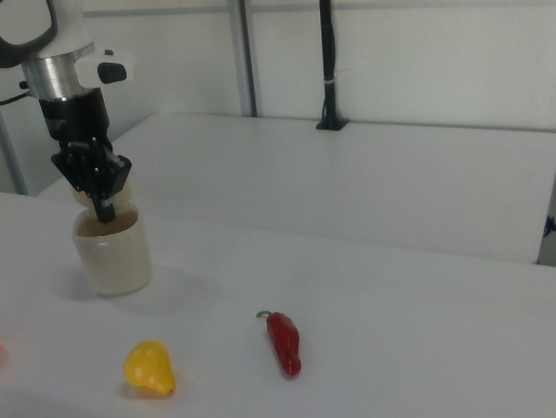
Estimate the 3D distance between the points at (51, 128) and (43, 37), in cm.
12.9
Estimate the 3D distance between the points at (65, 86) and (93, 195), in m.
0.160
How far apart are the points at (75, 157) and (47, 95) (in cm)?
9.7
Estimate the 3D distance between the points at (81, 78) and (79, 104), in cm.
3.3
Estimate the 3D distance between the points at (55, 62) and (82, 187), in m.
0.183
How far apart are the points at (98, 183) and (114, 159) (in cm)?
5.0
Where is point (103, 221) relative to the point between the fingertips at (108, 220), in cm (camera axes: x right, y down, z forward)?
-0.5, 0.2, -1.1
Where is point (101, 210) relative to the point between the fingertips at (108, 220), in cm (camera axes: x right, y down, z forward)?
-0.6, -1.2, -2.1
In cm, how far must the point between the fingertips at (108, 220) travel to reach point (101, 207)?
2.9
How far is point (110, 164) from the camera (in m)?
0.816
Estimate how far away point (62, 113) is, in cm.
77.5
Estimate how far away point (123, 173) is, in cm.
82.6
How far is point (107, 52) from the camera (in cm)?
77.7
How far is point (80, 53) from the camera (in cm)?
74.9
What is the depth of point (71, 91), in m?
0.758
